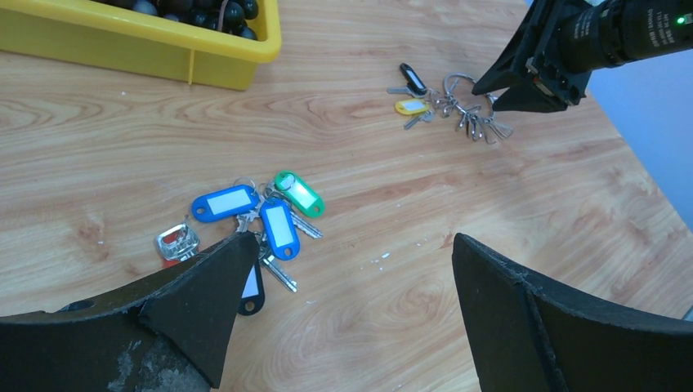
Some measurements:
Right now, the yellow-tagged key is 28.8 centimetres from the gripper tips.
